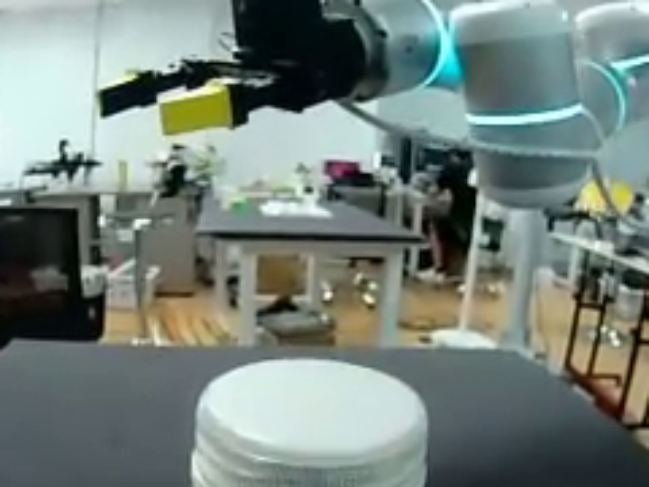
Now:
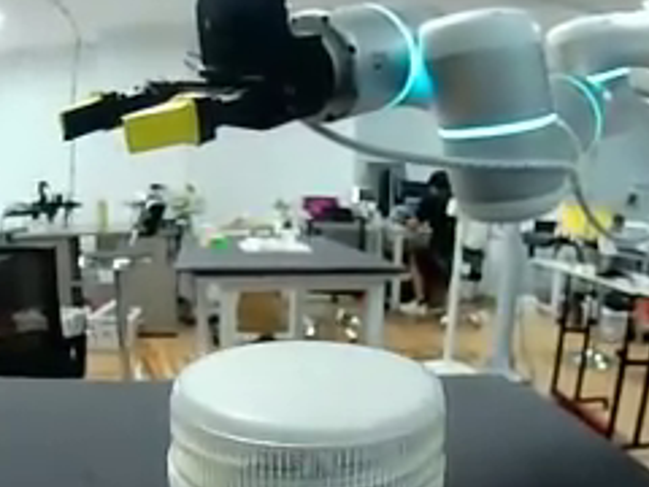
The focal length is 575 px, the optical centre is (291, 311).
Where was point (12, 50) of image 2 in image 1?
[34, 9]
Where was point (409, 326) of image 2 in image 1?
[426, 293]
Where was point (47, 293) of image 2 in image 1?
[68, 254]
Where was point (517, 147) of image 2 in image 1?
[542, 136]
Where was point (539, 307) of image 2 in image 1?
[556, 280]
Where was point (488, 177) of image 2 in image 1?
[512, 164]
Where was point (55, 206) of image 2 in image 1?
[75, 165]
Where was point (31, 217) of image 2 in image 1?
[51, 176]
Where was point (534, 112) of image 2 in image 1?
[560, 102]
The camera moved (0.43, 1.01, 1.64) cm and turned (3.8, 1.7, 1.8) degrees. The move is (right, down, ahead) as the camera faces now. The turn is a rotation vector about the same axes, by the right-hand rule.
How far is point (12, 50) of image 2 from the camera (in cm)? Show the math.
Same point in image 1: (34, 9)
Lens distortion: too large to triangulate
Estimated depth ≈ 412.6 cm
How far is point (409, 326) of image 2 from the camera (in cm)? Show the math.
Same point in image 1: (426, 293)
Lens distortion: small
Corrected for the turn = (426, 293) rotated by (-3.8, -1.7, -1.8) degrees = (408, 327)
Shift in x = 408 - 409 = -1 px, too small to triangulate
Estimated depth ≈ 413.7 cm
